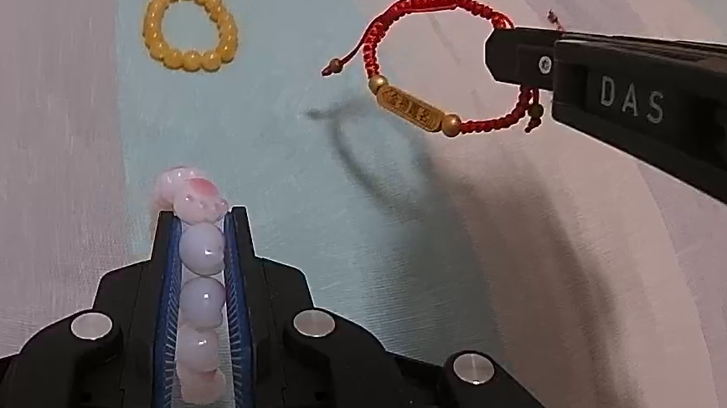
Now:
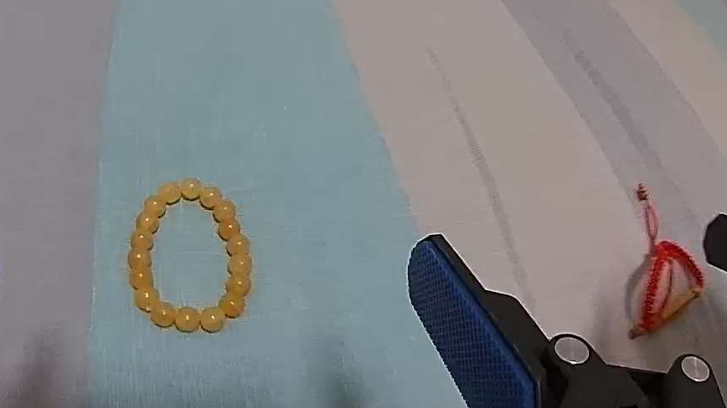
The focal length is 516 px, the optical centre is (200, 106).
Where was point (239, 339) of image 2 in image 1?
[232, 73]
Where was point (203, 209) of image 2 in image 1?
[196, 4]
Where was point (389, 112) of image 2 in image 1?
out of view
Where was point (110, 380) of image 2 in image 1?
[133, 103]
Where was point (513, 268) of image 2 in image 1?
[442, 45]
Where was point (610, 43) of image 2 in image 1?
out of view
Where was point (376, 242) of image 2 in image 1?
[330, 21]
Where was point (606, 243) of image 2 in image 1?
hidden
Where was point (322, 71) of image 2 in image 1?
out of view
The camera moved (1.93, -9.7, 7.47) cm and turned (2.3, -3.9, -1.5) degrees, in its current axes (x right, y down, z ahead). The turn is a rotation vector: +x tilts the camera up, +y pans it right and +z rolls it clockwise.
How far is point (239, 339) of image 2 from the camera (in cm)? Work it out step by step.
Same point in image 1: (232, 73)
Lens distortion: too large to triangulate
Depth ≈ 18.7 cm
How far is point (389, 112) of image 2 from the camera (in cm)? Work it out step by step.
Same point in image 1: out of view, so can't triangulate
Depth ≈ 27.0 cm
